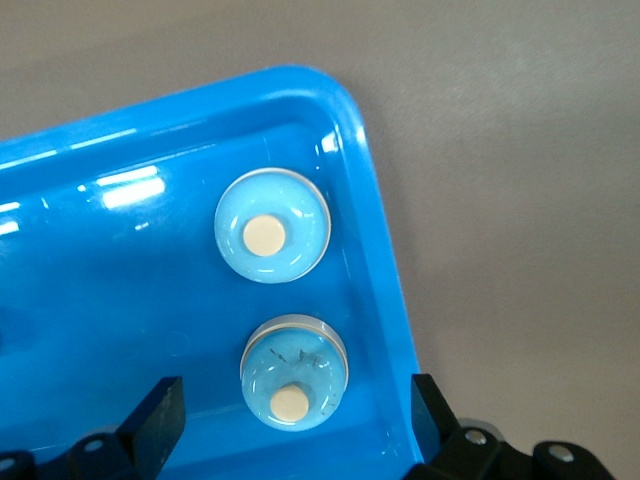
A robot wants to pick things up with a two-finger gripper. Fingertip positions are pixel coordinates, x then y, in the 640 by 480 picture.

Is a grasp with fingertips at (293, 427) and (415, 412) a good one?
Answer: No

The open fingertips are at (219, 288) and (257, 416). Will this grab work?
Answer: No

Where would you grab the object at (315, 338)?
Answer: [[223, 355], [365, 372]]

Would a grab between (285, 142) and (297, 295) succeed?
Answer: Yes

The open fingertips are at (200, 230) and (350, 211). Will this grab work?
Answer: No

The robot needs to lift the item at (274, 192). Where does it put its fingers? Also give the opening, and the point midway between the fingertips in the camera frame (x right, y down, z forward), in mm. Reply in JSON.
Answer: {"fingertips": [[216, 172], [332, 273]], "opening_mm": 83, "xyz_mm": [-25, -10, 211]}

